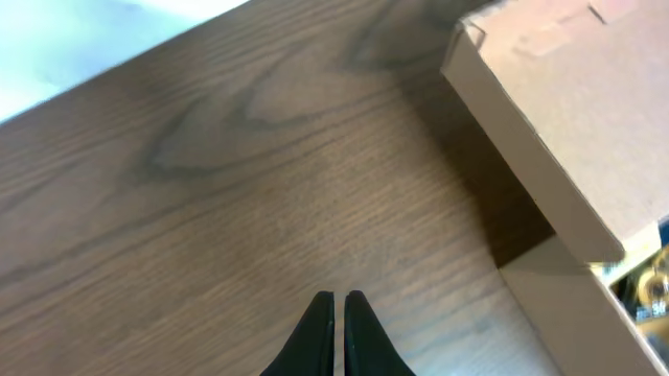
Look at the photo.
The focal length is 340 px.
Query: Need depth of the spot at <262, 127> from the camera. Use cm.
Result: 29.1 cm
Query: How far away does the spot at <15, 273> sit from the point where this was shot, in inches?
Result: 10.1 in
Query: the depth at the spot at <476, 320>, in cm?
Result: 26.2 cm
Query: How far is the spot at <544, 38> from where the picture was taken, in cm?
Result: 21.2 cm
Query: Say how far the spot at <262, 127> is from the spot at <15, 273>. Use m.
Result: 0.219 m
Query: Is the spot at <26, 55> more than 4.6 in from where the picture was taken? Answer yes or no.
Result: Yes
